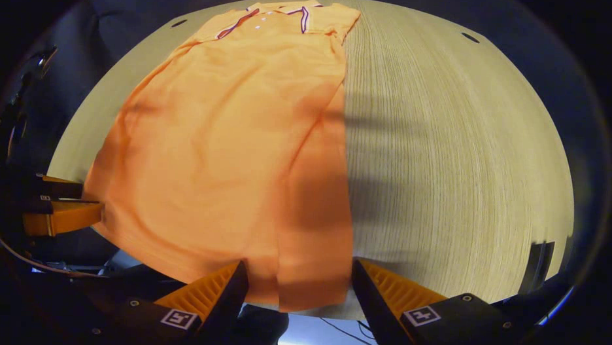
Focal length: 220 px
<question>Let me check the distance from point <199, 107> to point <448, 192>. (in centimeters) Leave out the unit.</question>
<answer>25.5</answer>
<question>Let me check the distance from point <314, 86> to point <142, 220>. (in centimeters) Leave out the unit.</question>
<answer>22.1</answer>
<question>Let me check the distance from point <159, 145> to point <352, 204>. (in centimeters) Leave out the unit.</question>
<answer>19.3</answer>
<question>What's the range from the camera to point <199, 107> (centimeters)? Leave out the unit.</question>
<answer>19.0</answer>
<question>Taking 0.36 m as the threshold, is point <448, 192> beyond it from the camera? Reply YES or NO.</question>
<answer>NO</answer>
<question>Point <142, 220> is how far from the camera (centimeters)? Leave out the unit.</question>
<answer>14.3</answer>
